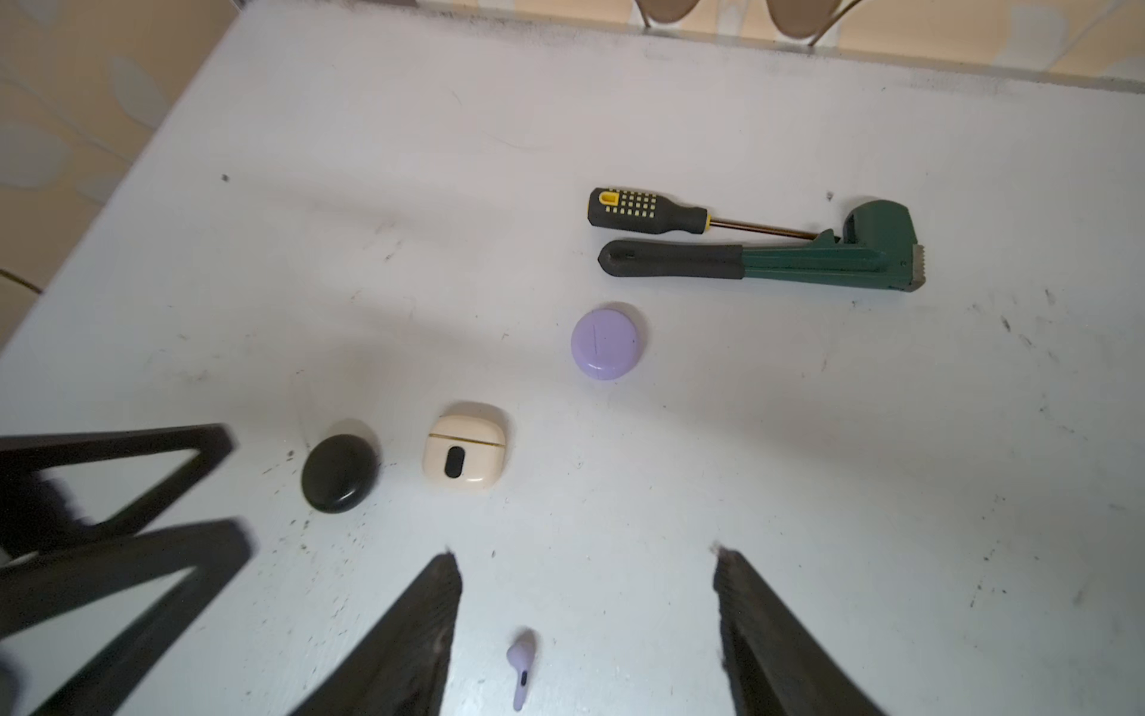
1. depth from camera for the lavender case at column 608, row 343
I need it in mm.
279 millimetres, roughly.
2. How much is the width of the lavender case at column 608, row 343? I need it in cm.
Around 4.9 centimetres, I'd say.
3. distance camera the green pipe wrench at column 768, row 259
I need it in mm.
It's roughly 291 millimetres from the lens.
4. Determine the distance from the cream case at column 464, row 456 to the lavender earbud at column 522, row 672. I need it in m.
roughly 0.120 metres
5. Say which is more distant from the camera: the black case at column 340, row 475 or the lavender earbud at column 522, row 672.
The black case is the farther one.
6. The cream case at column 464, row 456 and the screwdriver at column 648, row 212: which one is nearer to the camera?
Going with the cream case.
